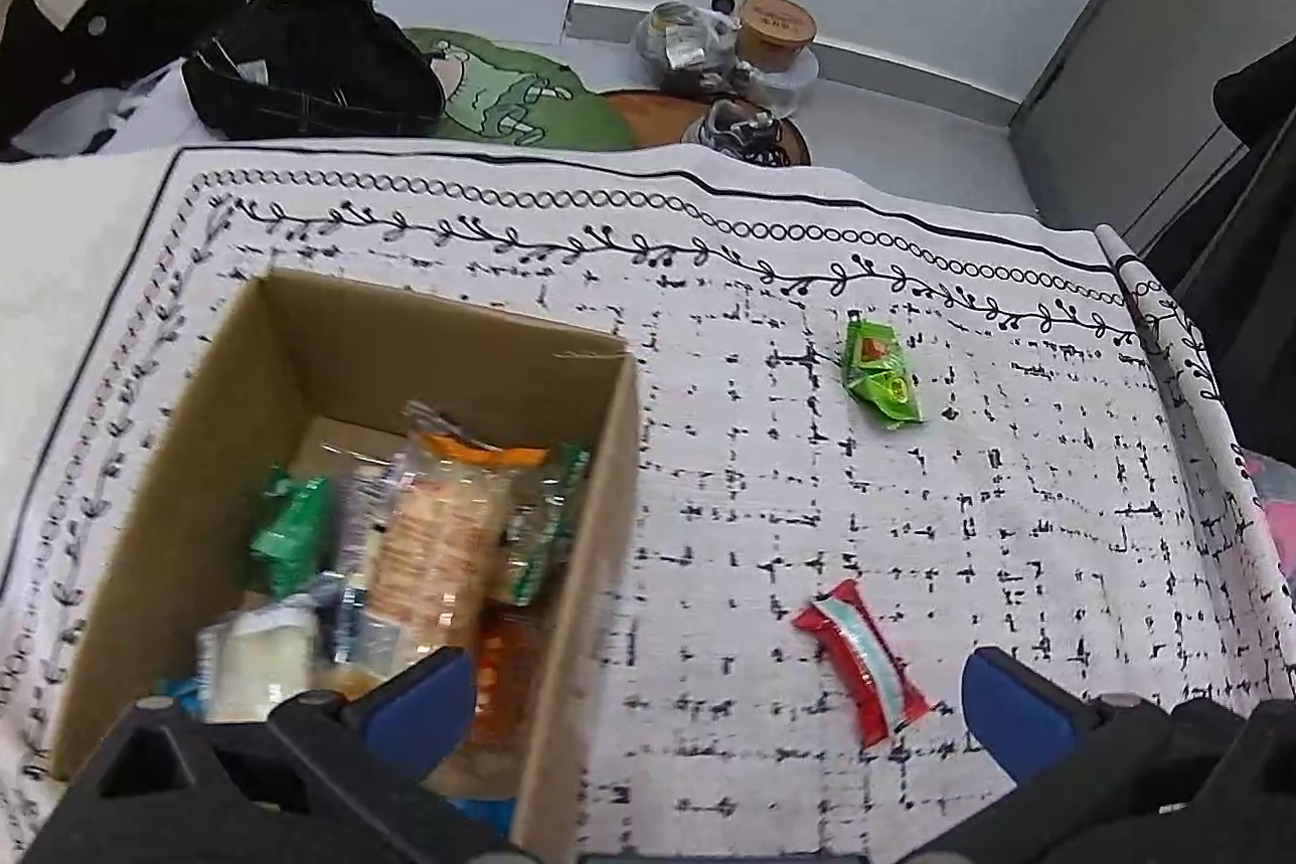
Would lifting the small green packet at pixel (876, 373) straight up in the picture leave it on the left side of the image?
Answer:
No
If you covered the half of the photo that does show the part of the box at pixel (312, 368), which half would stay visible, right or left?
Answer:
Right
